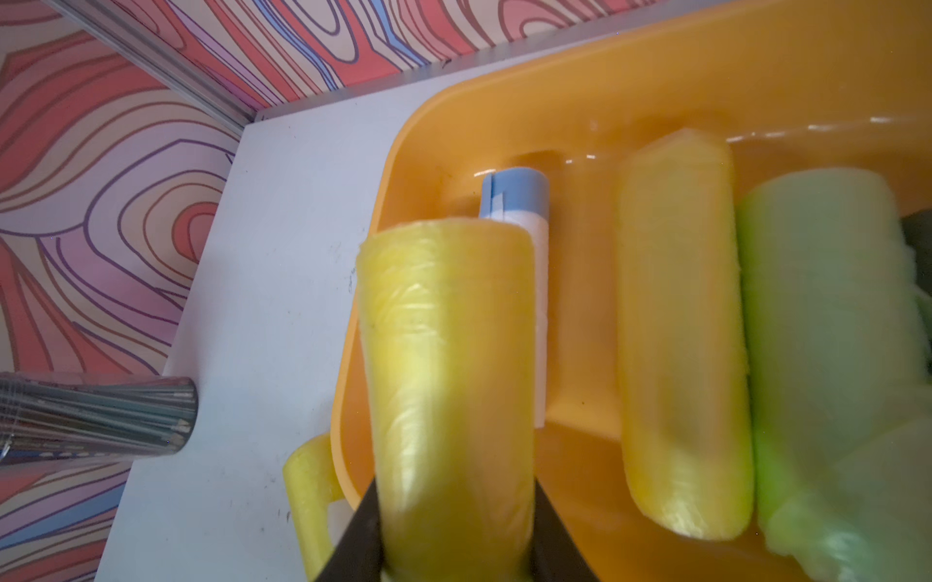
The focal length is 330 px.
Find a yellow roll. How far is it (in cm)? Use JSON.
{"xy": [444, 273], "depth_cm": 7.0}
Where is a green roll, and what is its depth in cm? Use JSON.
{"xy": [833, 324], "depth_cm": 12.1}
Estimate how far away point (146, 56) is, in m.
0.43
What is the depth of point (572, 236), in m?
0.22
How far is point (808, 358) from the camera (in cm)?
12.2
